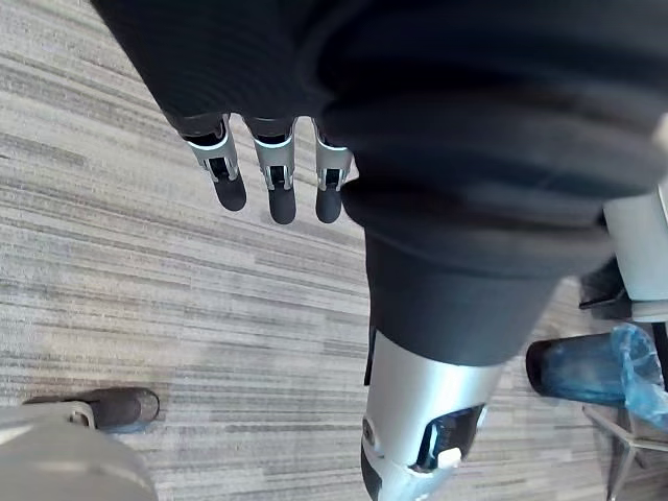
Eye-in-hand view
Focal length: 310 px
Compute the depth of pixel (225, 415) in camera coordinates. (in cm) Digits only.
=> 56.7
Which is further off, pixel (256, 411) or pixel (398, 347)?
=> pixel (256, 411)
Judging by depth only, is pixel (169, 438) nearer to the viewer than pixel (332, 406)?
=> Yes.
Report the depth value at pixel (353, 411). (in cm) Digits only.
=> 67.1
